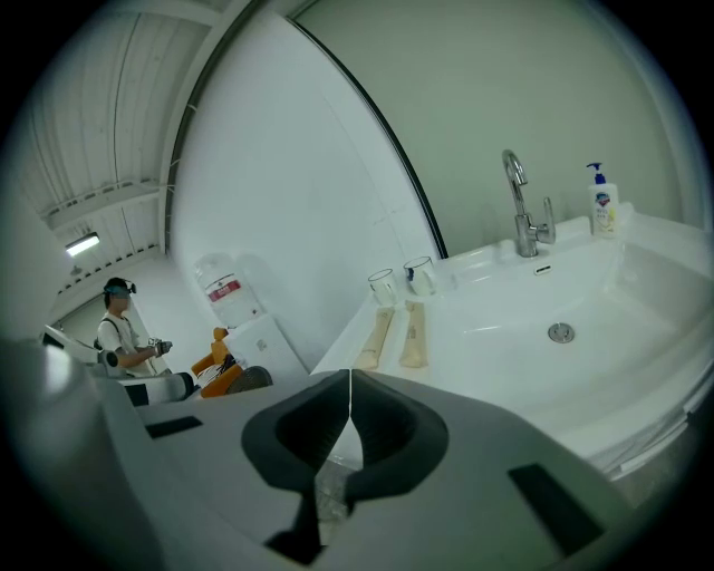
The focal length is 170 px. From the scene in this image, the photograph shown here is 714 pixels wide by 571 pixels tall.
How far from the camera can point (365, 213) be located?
1.740 feet

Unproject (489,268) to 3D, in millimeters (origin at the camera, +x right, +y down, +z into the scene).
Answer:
(363, -52, 379)

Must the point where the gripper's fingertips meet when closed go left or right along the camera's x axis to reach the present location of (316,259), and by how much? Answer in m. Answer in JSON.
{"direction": "left", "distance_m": 0.152}

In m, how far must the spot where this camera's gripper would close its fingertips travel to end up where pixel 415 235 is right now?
0.481

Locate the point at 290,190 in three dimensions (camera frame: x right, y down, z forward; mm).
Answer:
(-260, -402, 614)

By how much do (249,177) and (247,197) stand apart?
0.107 meters

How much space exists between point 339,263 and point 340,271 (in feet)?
0.108

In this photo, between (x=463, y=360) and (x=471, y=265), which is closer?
(x=463, y=360)

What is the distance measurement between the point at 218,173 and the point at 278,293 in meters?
0.896

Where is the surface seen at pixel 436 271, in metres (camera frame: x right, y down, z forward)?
(0.250, -0.048, 0.476)

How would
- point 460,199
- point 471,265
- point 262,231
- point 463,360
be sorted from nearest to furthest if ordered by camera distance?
point 463,360 → point 471,265 → point 460,199 → point 262,231

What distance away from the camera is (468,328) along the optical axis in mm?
376

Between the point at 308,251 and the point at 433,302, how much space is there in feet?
1.746

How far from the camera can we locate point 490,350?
0.308 meters

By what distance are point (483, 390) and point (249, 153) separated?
3.969 feet

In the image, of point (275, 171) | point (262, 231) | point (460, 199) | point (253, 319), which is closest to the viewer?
point (460, 199)

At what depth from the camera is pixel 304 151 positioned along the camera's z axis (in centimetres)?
51.8

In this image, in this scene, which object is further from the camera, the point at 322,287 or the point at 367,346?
the point at 322,287

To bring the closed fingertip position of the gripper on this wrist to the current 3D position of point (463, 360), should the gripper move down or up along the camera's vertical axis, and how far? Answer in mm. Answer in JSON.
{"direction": "down", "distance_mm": 106}

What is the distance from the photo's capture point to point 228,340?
83.7 cm

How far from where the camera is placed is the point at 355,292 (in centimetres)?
67.9

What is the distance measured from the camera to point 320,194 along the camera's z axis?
56.9cm

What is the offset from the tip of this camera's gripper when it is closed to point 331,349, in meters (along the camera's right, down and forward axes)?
(-0.041, 0.083, 0.247)

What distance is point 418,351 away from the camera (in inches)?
9.95

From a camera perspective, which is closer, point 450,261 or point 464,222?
point 450,261

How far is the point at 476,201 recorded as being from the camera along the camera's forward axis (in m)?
0.474

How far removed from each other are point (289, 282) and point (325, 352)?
45.9cm
